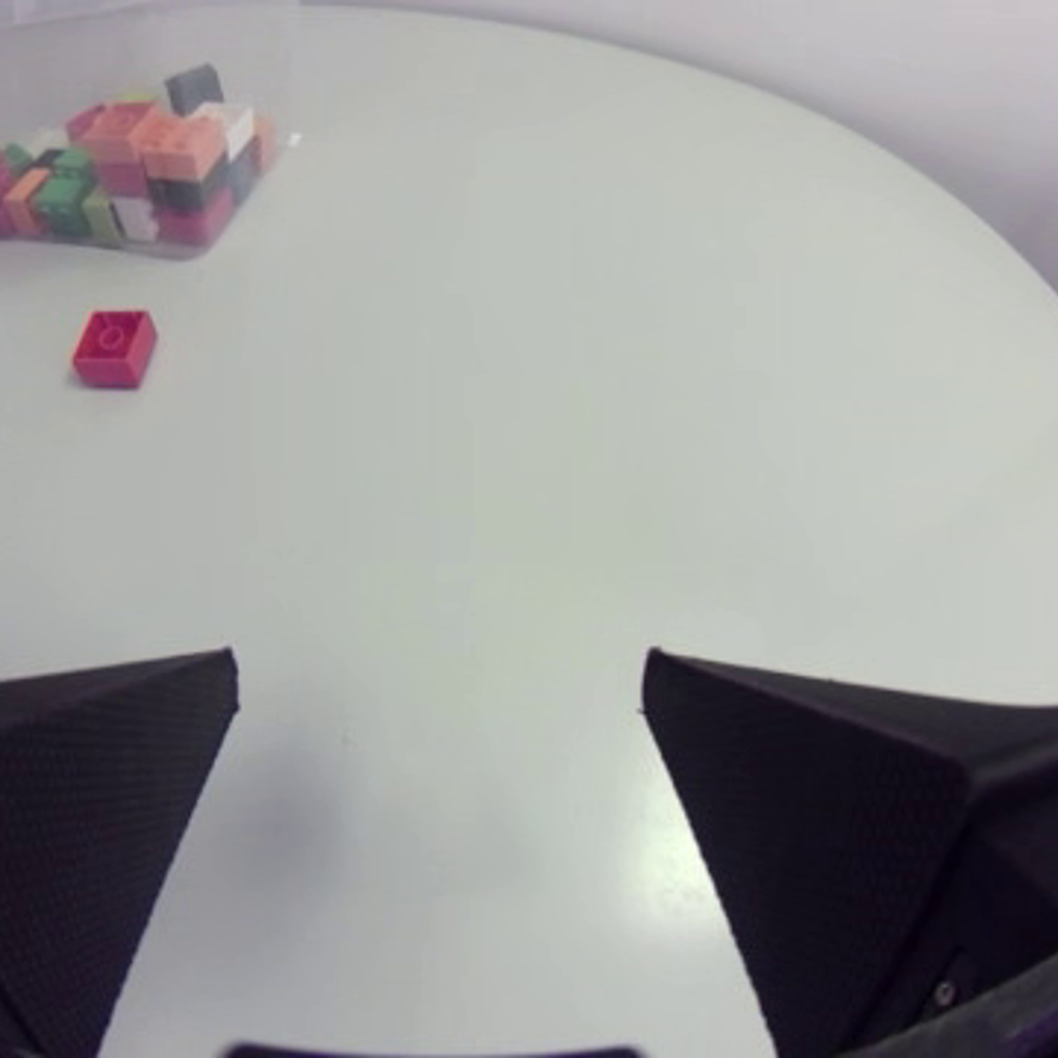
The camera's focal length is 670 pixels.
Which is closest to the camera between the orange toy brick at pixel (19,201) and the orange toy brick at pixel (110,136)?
The orange toy brick at pixel (110,136)

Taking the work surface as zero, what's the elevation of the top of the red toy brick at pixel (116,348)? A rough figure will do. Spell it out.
Two centimetres

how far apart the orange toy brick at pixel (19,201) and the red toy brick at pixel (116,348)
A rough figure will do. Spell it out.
Fifteen centimetres

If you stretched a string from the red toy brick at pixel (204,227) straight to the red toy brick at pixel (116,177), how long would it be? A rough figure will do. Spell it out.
Six centimetres

